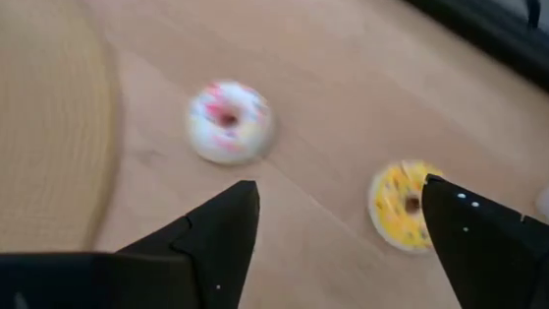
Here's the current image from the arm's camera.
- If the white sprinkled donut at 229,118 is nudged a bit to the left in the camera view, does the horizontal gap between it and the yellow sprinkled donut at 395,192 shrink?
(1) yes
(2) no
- 2
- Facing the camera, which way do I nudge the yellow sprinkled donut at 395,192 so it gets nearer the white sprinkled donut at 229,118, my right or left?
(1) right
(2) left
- 1
